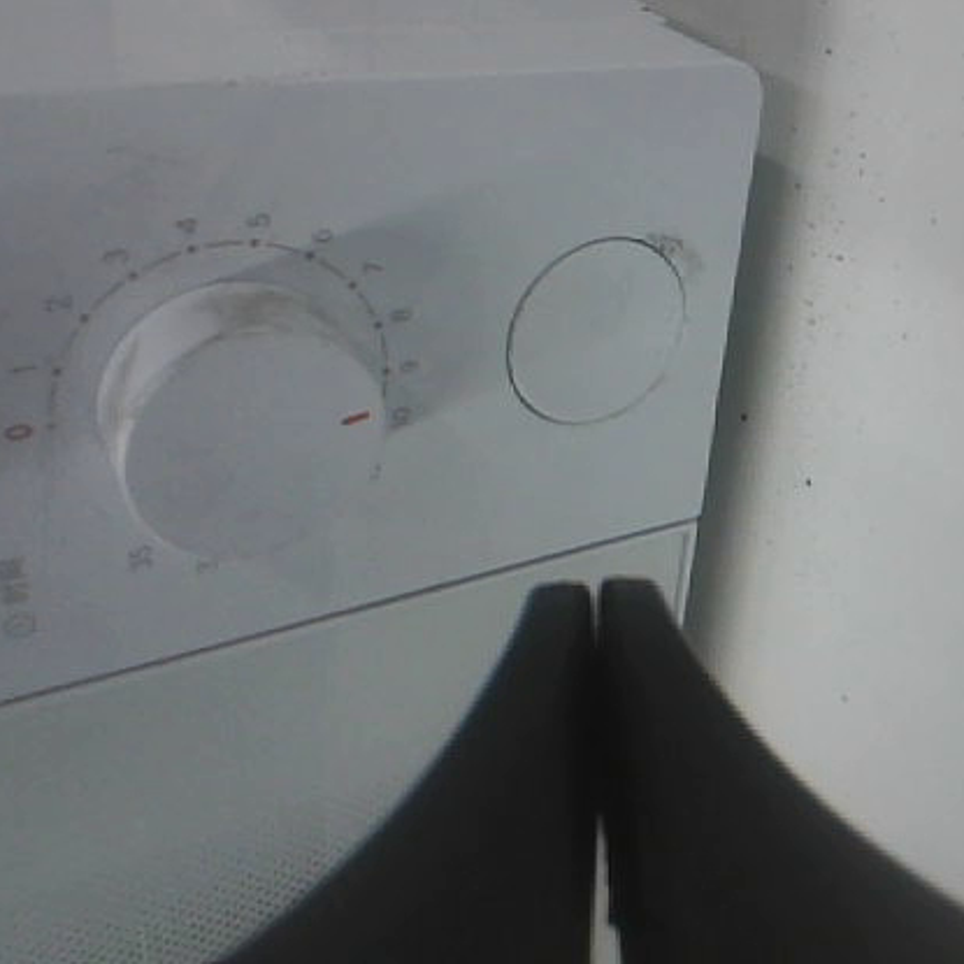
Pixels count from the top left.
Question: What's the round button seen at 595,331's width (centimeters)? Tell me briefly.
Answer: Approximately 3.5 centimetres.

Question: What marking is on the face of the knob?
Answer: It has a short red line near its edge.

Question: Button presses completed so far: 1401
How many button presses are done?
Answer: 1401 presses

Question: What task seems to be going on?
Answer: Operating a microwave's controls

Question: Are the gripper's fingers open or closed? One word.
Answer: Closed

